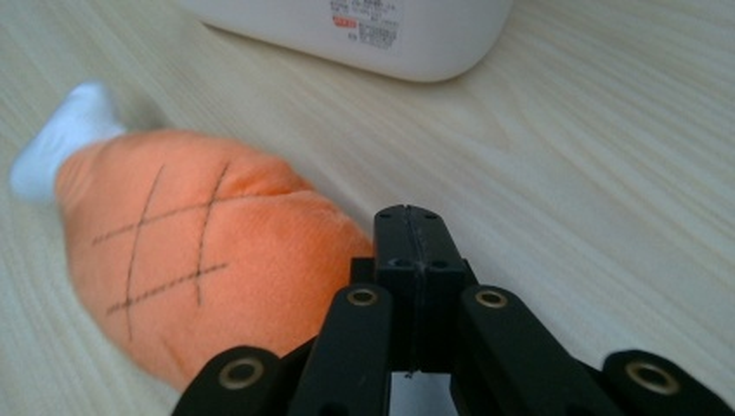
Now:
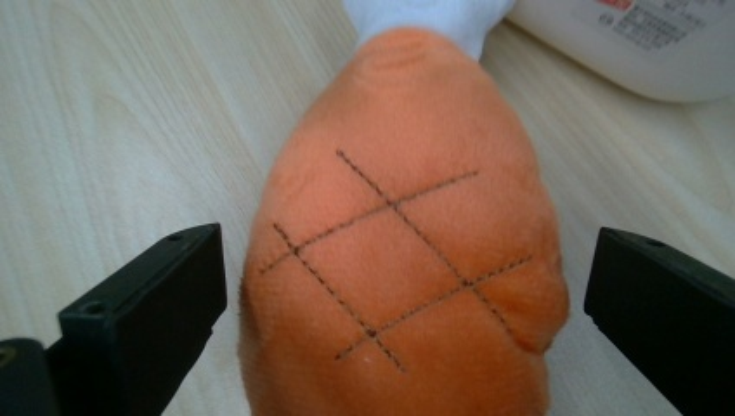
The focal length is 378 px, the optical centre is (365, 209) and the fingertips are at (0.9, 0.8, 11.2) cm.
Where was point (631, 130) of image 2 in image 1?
[424, 108]
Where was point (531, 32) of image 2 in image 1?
[329, 59]
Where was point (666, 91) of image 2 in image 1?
[424, 73]
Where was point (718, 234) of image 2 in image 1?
[502, 167]
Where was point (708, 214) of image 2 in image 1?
[492, 154]
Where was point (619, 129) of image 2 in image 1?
[415, 110]
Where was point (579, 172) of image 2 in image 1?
[388, 147]
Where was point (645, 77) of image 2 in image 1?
[403, 67]
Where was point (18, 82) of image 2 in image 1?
out of view
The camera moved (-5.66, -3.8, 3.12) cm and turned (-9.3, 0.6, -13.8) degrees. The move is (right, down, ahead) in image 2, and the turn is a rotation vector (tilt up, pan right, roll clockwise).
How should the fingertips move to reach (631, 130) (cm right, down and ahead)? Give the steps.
Match in image 1: (424, 108)
Lens distortion: small
With the camera's turn undone = (424, 108) rotated by (9.3, -0.6, 13.8) degrees = (454, 58)
Parallax in x = 454 − 631 = -177 px
Pixels from centre = 454 − 365 = 89 px
Depth = (focal length × move right − pixels from centre × move ahead) ÷ parallax = (378 × (-5.66) − 89 × 3.12) ÷ (-177) = (-2139.48 − 277.68) ÷ (-177) = -2417.16 ÷ (-177) = 13.7 cm
Right of the camera ≈ 9.8 cm
Down from the camera ≈ -2.9 cm
From the fingertips = (right, down, depth) − fingertips = (9.8, -2.9, 13.7) − (0.9, 0.8, 11.2) = (8.9, -3.7, 2.5) cm
Between the fingers? no
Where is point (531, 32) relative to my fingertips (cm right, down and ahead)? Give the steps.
Match in image 1: (329, 59)
Lens distortion: small
With the camera's turn undone = (329, 59) rotated by (9.3, -0.6, 13.8) degrees = (370, -22)
Parallax in x = 370 − 531 = -161 px
Pixels from centre = 370 − 365 = 5 px
Depth = (focal length × move right − pixels from centre × move ahead) ÷ parallax = (378 × (-5.66) − 5 × 3.12) ÷ (-161) = (-2139.48 − 15.6) ÷ (-161) = -2155.08 ÷ (-161) = 13.4 cm
Right of the camera = (x − centre x) × depth ÷ focal length = (531 − 365) × 13.4 ÷ 378 = 5.9 cm
Down from the camera = (y − centre y) × depth ÷ focal length = (32 − 209) × 13.4 ÷ 378 = -6.3 cm
From the fingertips = (right, down, depth) − fingertips = (5.9, -6.3, 13.4) − (0.9, 0.8, 11.2) = (5.0, -7.1, 2.2) cm
Between the fingers? no
